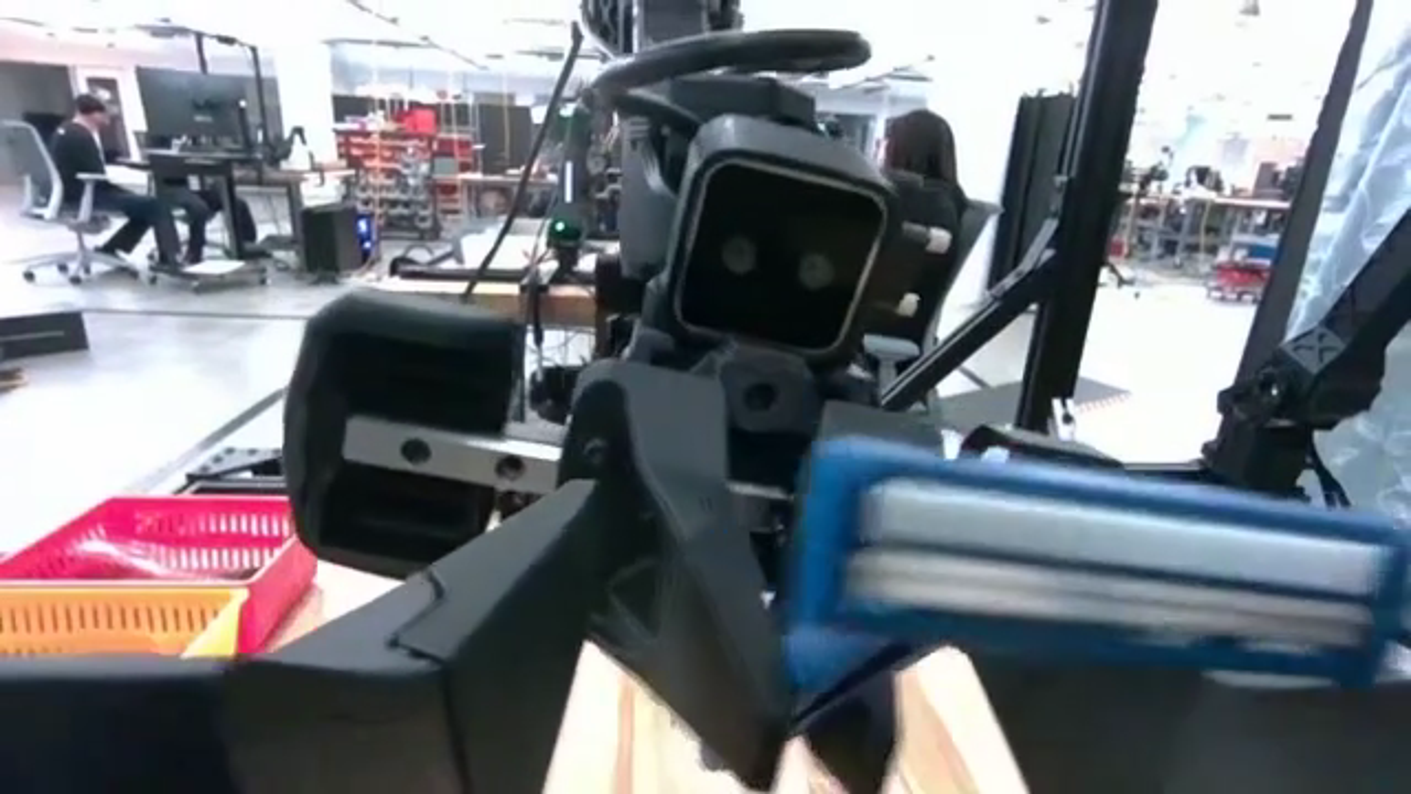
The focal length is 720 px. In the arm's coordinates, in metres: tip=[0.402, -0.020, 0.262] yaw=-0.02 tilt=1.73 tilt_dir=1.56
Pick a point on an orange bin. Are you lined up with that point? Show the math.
Orange bin: at (179, 620)
Where the gripper would land if it went straight down: (773, 566)
Offset right in the image ≈ -0.301 m
Offset up in the image ≈ 0.262 m (as if seen from straight overhead; perspective puts the point's pixel below the landing spot)
Image right, in the arm's axes = (cos(yaw), sin(yaw)) = (cos(-0.02), sin(-0.02)) = (1.000, -0.020)
Image up, in the arm's axes = (-sin(yaw), cos(yaw)) = (0.020, 1.000)
Move = offset right × image right + offset up × image up = -0.301 × (1.000, -0.020) + 0.262 × (0.020, 1.000) = (-0.296, 0.268) m
New position = tip + move = (0.402, -0.020) + (-0.296, 0.268) = (0.106, 0.248) m
Distance to move = √((-0.296)² + 0.268²) = 0.399 m
Lined up (within 0.02 m)? 0.399 ≥ 0.02, so no
